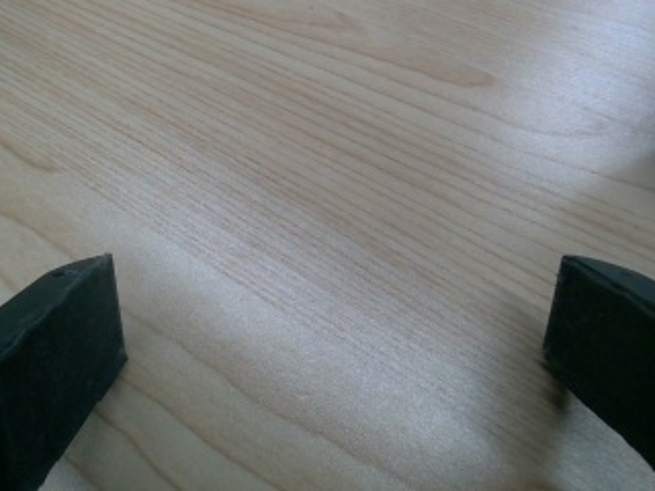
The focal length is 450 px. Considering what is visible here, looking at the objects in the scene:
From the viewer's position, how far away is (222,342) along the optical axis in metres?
0.095

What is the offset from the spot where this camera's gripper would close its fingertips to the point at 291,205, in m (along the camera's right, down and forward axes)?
(-0.010, -0.019, 0.000)

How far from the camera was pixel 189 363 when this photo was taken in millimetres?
92

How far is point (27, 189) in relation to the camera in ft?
0.359

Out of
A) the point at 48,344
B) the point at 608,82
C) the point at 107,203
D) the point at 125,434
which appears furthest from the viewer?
the point at 608,82

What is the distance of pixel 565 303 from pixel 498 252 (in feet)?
0.092

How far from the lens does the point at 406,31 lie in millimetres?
146

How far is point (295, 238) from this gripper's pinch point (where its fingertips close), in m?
0.014

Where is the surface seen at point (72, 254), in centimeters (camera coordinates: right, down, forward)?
(-6.1, 0.2, 10.2)

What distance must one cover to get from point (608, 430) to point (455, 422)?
3.0cm

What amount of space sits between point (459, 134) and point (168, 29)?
0.319 feet

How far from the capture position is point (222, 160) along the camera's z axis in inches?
4.63

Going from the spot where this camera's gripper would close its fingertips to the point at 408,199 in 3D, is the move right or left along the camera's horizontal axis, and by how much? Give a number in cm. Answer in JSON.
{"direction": "right", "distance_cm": 2.0}

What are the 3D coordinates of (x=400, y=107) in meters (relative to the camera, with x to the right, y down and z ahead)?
(0.021, -0.040, 0.130)

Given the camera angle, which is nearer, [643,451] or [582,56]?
[643,451]

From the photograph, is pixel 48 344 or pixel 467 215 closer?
pixel 48 344

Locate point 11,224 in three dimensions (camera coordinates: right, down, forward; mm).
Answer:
(-79, -5, 104)

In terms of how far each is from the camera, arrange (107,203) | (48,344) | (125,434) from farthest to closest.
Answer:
(107,203) > (125,434) > (48,344)

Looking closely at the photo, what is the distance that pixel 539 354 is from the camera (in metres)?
0.099

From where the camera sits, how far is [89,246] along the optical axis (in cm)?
10.3

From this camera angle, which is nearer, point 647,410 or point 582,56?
point 647,410

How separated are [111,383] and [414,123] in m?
0.101

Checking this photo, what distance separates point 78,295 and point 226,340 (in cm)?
3.4

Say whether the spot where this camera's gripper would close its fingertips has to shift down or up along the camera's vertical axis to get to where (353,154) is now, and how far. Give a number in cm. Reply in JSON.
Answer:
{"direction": "up", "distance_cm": 3.3}

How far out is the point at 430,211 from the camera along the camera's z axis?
0.114 meters

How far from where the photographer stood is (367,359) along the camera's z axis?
95mm

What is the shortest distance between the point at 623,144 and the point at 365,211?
76 millimetres
